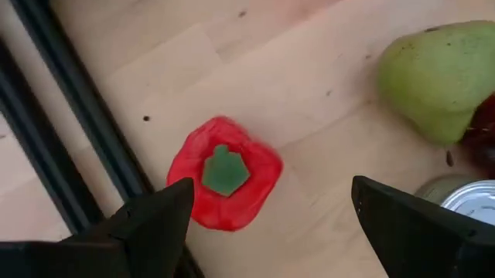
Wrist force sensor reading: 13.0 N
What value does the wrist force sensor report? The wrist force sensor reports 13.0 N.
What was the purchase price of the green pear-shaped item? The photo cannot show its price.
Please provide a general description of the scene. The photo looks down on a light wooden surface holding a bright red object, with a green pear-shaped item and a dark red item at the right. Part of a round metallic-looking object is visible at the lower right, and dark bars run along the left side. Two black gripper fingers extend in from the bottom edge.
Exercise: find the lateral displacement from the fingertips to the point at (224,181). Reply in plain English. 1.0 in to the left, roughly.
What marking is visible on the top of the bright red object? It bears a green, roughly star-shaped patch near its centre.
